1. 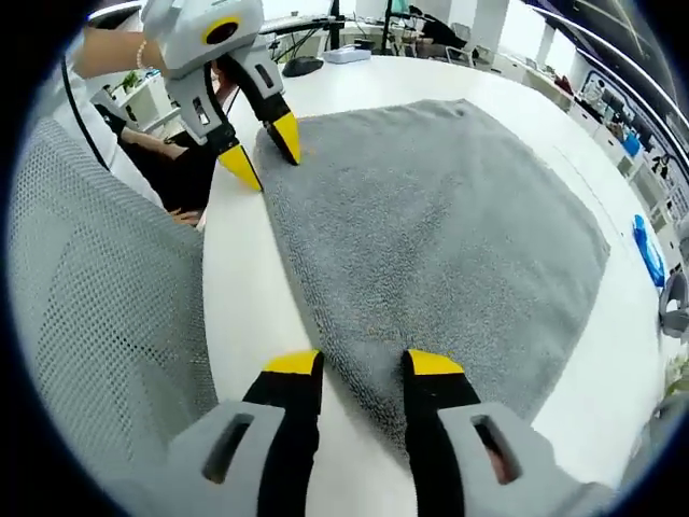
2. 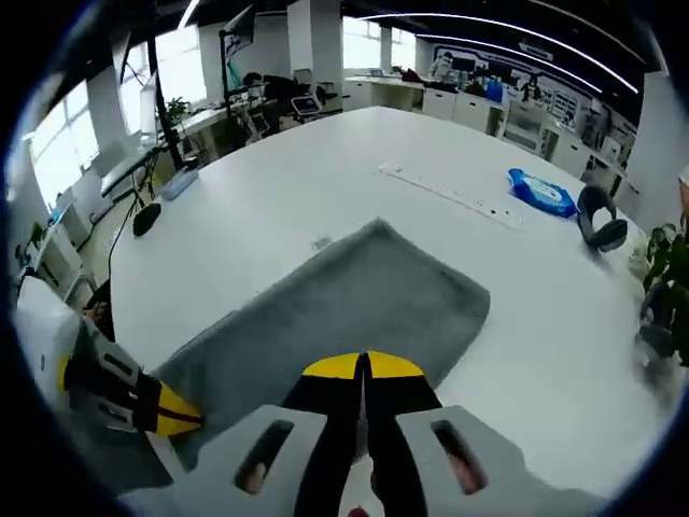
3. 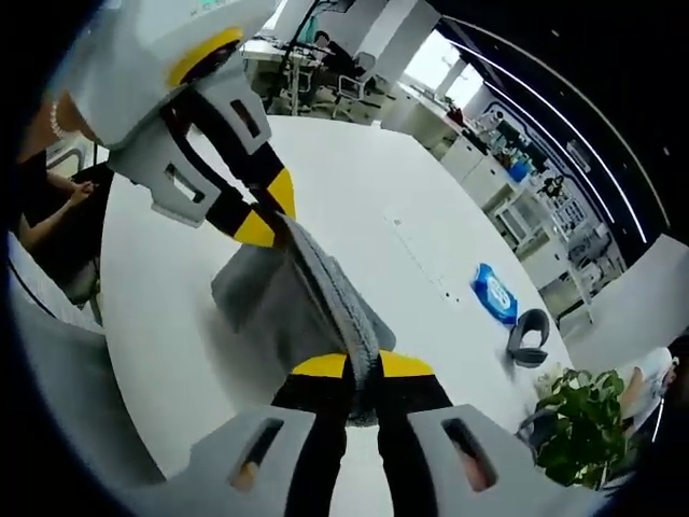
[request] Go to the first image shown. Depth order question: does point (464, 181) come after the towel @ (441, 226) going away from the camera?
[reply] Yes.
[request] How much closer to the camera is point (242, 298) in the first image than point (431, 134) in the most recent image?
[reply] 3152 millimeters.
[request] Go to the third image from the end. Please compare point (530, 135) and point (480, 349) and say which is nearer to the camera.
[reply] Point (480, 349).
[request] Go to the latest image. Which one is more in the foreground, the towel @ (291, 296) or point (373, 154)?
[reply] The towel @ (291, 296).
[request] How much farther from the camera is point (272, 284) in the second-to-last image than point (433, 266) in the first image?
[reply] 99 millimeters.
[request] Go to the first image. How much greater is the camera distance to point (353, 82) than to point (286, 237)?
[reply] 161 millimeters.
